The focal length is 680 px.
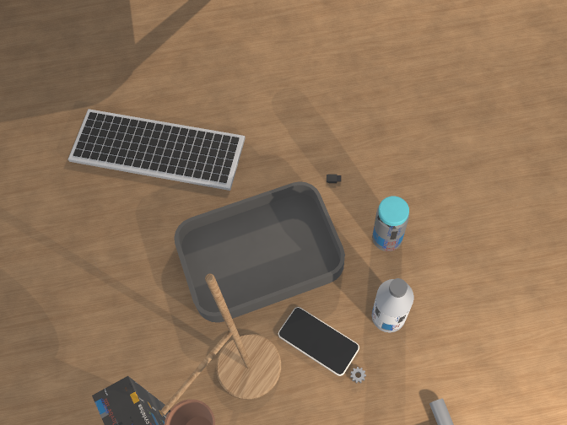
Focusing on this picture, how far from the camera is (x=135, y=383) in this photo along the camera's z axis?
1.021m

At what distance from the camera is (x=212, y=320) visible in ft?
4.304

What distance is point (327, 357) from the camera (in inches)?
50.07

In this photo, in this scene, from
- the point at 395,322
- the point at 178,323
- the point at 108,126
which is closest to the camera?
the point at 395,322

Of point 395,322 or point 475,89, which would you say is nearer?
point 395,322

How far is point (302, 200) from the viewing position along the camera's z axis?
1.416 meters

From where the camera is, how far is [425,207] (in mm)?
1399

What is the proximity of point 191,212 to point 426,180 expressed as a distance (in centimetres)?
49.7

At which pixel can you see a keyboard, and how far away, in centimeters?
(158, 149), 146.7 centimeters

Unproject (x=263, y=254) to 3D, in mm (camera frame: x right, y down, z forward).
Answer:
(-40, 84, 1370)

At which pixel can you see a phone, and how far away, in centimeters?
(319,341), 128.6 centimeters

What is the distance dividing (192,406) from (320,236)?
1.630 ft

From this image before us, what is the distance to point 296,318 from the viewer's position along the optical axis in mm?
1306

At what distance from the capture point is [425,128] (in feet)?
4.848

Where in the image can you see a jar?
(391, 223)

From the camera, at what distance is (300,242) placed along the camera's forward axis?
1.377m

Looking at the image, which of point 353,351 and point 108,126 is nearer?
point 353,351

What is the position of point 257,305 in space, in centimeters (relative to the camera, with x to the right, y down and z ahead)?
(-4.9, 17.8, 130.5)

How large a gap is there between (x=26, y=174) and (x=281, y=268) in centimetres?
59.1

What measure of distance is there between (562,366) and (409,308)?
0.328 m

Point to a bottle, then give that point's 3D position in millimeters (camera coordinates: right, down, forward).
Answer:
(392,304), at (189, 160, 1170)
